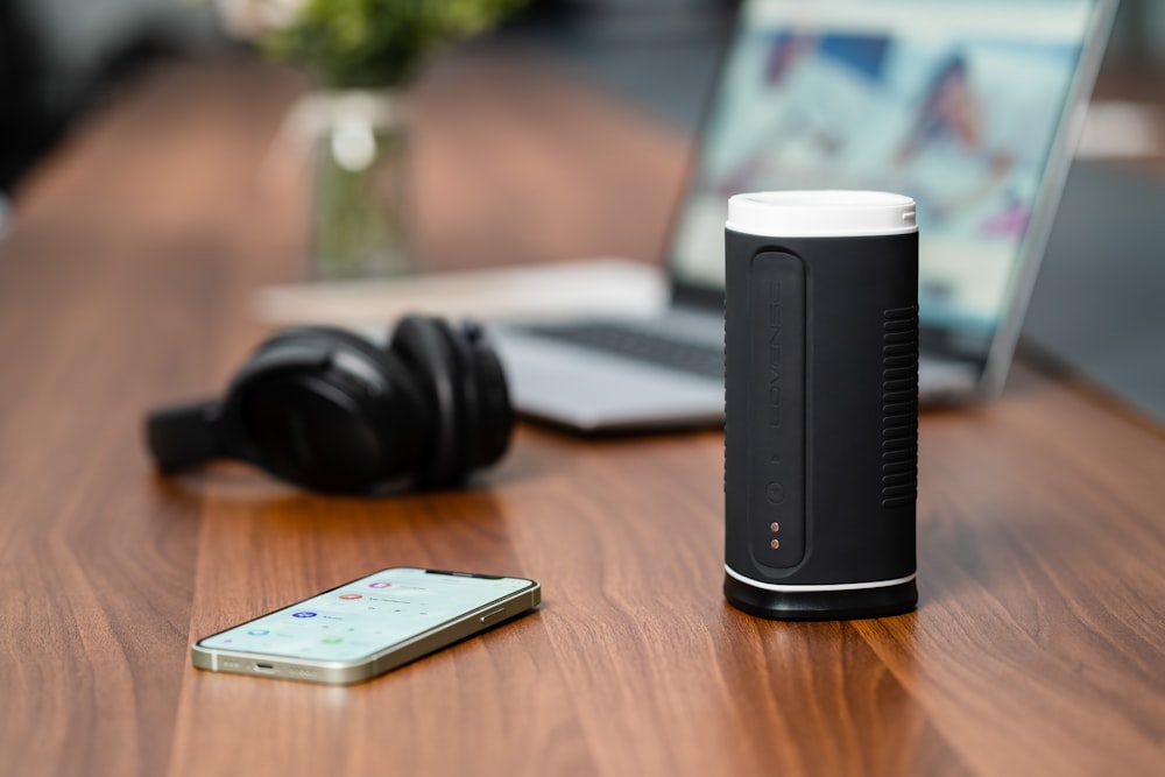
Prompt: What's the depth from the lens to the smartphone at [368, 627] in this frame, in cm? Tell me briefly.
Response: The depth of the smartphone at [368, 627] is 105.5 centimetres.

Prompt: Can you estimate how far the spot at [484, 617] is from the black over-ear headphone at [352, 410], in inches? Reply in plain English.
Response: Straight-line distance, the black over-ear headphone at [352, 410] to the spot at [484, 617]: 7.7 inches.

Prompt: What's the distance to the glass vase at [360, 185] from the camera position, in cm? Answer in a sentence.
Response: Relative to the camera, the glass vase at [360, 185] sits at a depth of 189.1 centimetres.

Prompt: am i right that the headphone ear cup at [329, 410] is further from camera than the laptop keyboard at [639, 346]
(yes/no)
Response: no

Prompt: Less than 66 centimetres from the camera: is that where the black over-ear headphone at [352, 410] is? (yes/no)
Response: no

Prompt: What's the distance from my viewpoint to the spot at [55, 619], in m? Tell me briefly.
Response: The depth of the spot at [55, 619] is 1.104 metres.

